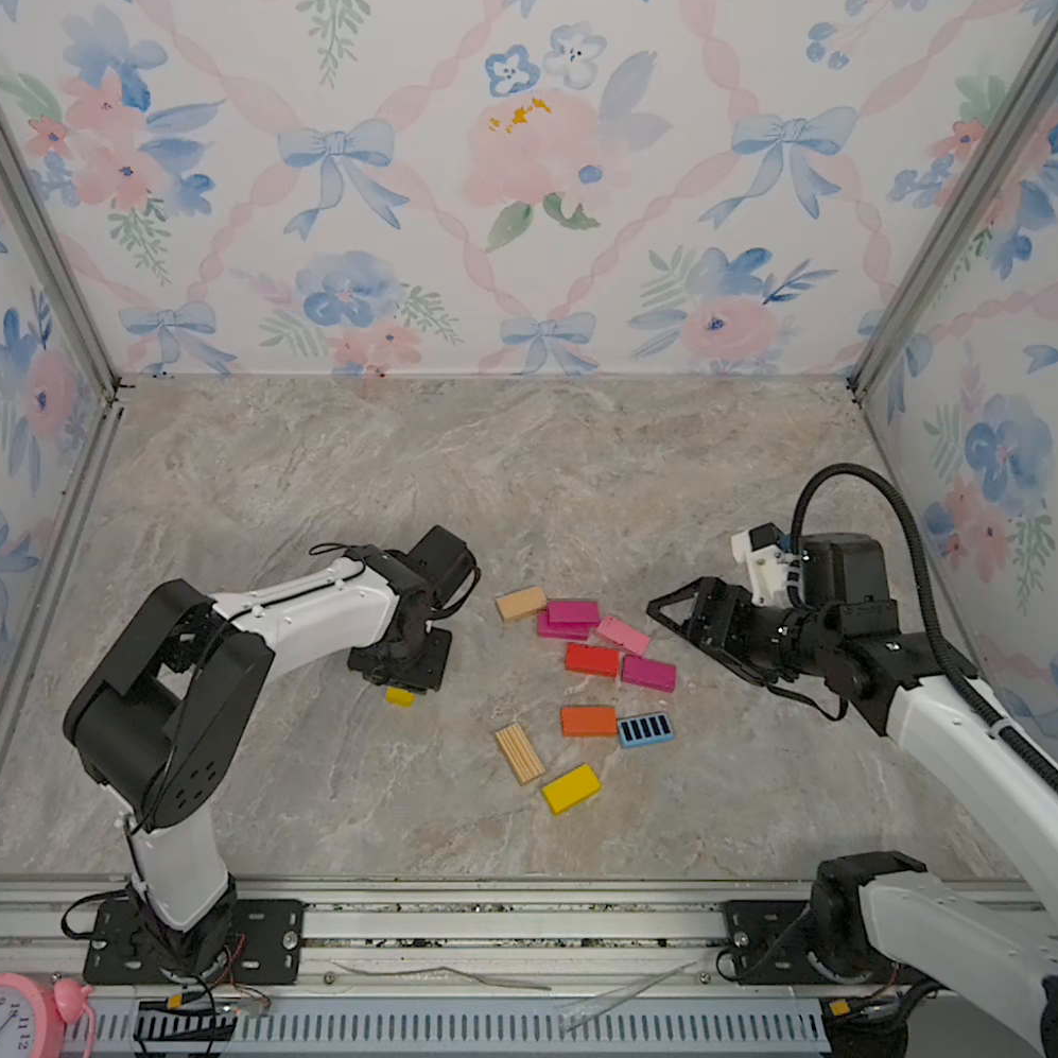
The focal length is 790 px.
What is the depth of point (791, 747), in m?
0.88
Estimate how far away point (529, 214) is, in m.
1.06
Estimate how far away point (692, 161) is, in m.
1.00
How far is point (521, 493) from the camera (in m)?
1.11
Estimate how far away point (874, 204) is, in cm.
104.0
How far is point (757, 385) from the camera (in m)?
1.24
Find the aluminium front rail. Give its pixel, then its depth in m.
(636, 953), 0.768 m
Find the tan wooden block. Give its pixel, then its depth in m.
(517, 604), 0.986 m
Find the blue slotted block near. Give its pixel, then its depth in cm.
(654, 728), 88.3 cm
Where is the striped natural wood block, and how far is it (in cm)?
(522, 758), 86.1 cm
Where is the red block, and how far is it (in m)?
(585, 658), 0.946 m
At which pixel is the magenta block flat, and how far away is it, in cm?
(638, 669), 93.5 cm
